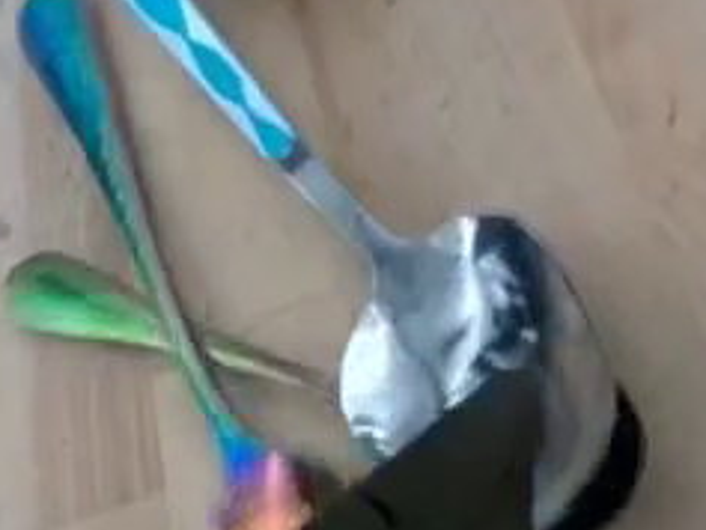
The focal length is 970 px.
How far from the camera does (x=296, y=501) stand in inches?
6.27

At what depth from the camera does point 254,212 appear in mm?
186

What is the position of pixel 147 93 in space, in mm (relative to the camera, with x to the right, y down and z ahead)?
(-41, -35, 210)

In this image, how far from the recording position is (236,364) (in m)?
0.177

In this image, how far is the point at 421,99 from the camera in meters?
0.176

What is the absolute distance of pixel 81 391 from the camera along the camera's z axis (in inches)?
7.57

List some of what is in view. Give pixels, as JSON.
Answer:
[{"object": "silver spoon bowl", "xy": [454, 329]}]

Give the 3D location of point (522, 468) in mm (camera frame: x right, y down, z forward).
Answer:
(15, 18, 85)

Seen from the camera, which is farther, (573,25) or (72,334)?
(72,334)

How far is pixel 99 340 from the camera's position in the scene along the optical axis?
19.4 cm

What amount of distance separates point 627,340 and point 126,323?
0.310 ft

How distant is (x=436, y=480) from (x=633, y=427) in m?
0.070

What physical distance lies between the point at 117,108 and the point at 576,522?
0.429ft

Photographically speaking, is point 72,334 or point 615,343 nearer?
point 615,343

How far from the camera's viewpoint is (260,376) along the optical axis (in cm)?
17.4

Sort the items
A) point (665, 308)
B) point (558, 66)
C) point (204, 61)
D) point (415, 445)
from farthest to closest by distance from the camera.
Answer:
point (204, 61) > point (558, 66) > point (665, 308) > point (415, 445)

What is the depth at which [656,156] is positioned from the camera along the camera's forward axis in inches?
5.92
